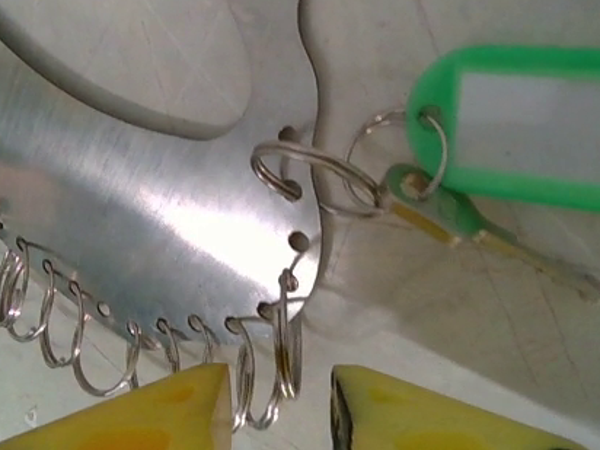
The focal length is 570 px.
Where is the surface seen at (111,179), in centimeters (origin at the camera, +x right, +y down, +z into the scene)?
(-4.3, -1.0, 12.7)

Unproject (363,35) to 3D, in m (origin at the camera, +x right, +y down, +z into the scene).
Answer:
(0.010, -0.030, 0.089)

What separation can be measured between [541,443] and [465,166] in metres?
0.04

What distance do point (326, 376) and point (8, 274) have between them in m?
0.10

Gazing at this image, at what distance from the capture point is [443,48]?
84 mm

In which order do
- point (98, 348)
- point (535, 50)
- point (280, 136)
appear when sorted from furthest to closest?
1. point (98, 348)
2. point (280, 136)
3. point (535, 50)

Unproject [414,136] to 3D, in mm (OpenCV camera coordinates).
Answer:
(18, -14, 91)

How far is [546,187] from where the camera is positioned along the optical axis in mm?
84

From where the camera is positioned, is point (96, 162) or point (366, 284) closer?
point (366, 284)

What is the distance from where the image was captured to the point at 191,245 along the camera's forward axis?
4.78 inches

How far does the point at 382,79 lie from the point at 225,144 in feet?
0.11

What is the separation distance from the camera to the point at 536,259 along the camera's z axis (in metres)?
0.09

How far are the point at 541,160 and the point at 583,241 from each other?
0.01 metres

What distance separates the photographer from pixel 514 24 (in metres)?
0.08

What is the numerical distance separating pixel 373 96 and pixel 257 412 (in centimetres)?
7.7

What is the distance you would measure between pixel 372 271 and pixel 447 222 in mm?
17

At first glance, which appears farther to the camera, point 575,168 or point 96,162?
point 96,162

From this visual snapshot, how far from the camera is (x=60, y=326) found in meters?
0.16

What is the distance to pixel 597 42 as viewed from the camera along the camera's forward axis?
75 millimetres

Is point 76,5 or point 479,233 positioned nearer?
point 479,233

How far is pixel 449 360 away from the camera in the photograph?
103 millimetres

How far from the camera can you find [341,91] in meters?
0.09

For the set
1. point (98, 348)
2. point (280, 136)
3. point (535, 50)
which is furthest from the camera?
point (98, 348)
